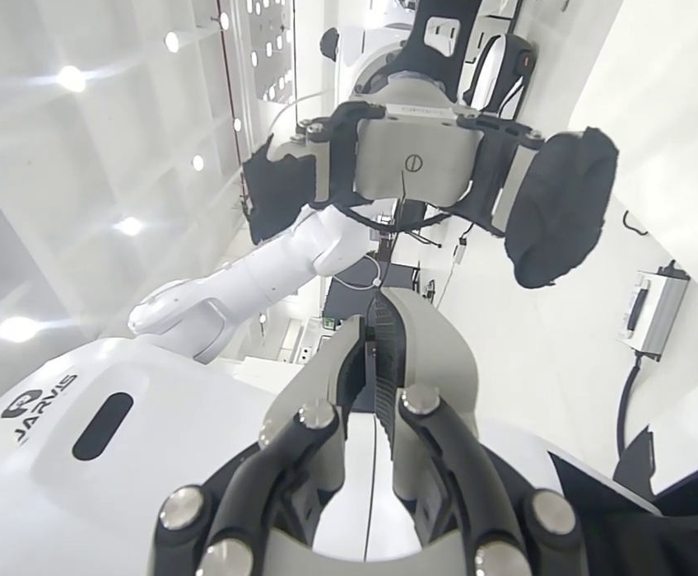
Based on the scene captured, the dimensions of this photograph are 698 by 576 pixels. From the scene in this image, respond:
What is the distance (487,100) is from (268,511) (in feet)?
9.842

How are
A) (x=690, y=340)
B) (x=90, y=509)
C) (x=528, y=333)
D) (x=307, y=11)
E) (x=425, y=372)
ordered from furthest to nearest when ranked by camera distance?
(x=307, y=11) > (x=528, y=333) > (x=690, y=340) > (x=90, y=509) > (x=425, y=372)

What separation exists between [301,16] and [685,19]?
6.888m

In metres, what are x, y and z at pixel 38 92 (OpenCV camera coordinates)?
(-3.227, -2.012, 4.186)

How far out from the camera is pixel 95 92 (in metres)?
4.698

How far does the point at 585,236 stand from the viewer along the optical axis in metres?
0.130

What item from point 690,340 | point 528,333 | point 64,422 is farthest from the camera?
point 528,333

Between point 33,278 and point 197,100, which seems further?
point 197,100

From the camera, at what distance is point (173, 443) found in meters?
0.352

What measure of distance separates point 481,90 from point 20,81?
4509 millimetres

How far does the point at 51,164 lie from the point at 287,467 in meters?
5.609

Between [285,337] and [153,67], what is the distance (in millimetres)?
4315

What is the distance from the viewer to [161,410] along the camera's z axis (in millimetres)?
374

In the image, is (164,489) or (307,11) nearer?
(164,489)

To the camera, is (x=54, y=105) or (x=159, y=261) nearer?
(x=54, y=105)

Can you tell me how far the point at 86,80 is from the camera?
4586 mm

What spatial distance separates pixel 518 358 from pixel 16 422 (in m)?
2.168

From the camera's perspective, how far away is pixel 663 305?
3.442 feet

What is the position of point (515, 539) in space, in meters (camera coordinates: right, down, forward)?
(0.028, 0.042, 0.057)

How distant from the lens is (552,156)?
136 mm

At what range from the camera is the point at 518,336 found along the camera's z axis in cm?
210.8

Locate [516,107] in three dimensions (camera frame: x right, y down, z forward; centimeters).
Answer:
(120.9, -128.0, 264.1)

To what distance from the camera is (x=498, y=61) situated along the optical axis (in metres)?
2.470
